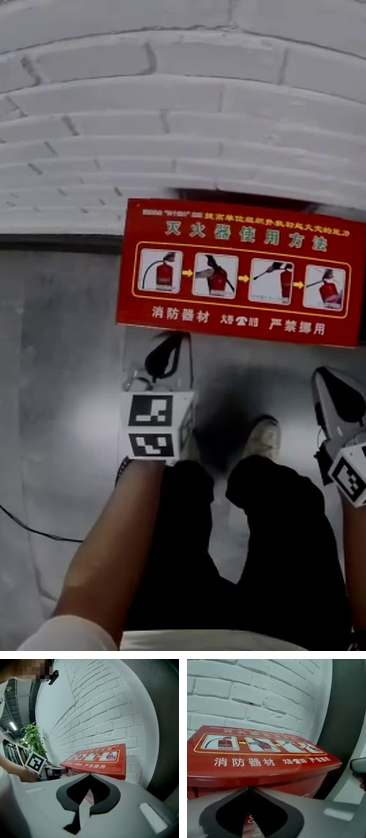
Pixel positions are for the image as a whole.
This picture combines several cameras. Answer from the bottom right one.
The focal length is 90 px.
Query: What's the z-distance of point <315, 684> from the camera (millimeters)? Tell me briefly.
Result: From the lens, point <315, 684> is about 383mm away.
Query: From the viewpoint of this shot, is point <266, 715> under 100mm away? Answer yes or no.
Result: No
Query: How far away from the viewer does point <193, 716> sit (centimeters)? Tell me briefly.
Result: In camera coordinates, point <193, 716> has a depth of 17.5cm.
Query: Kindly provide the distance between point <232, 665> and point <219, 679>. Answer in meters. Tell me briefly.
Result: In the real scene, point <232, 665> and point <219, 679> are separated by 0.065m, point to point.
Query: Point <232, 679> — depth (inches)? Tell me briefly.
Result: The camera is separated from point <232, 679> by 7.8in.
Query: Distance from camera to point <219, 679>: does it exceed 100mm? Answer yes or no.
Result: Yes
